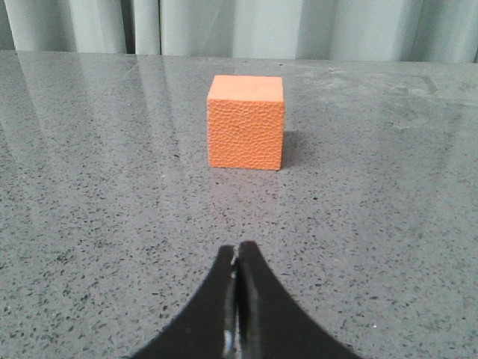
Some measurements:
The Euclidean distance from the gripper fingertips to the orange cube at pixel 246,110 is 18 centimeters.
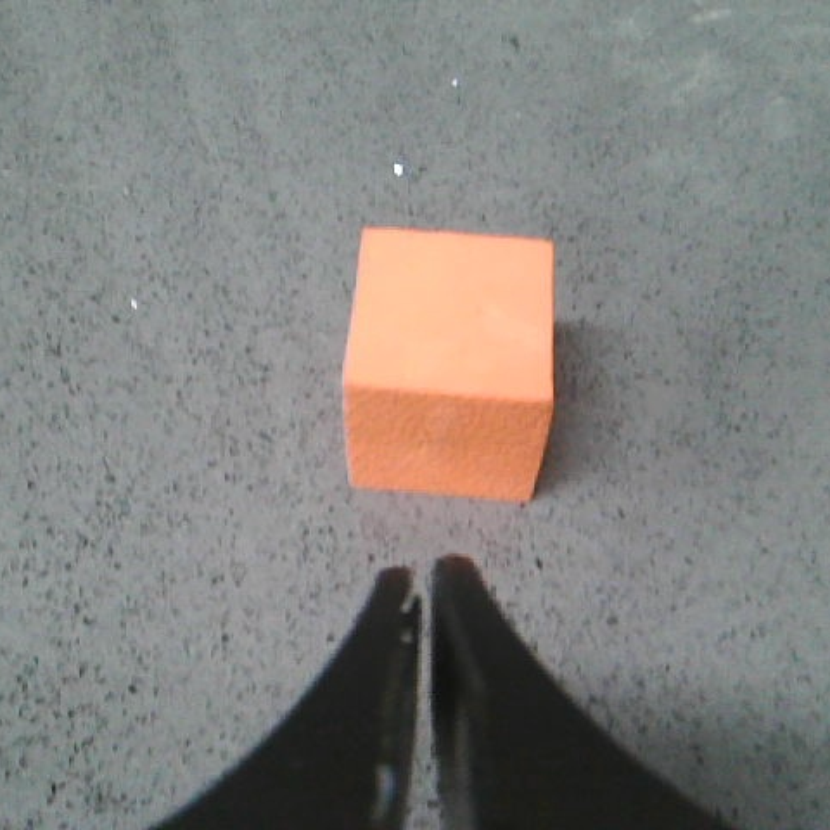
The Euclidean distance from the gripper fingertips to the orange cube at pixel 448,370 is 12 centimeters.
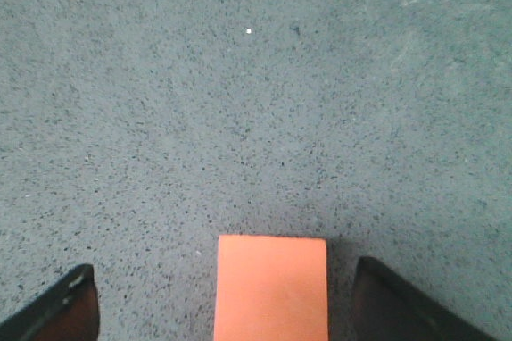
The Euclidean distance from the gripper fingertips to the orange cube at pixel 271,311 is 12 centimeters.
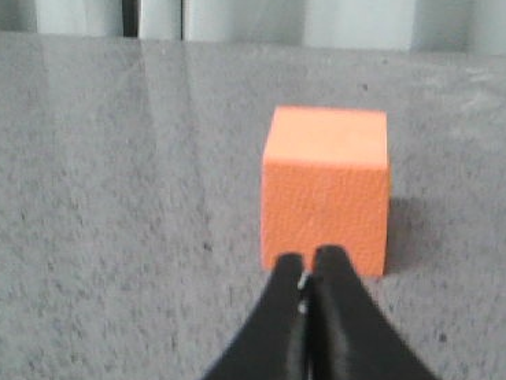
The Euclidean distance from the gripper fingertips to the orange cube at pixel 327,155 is 19 centimeters.
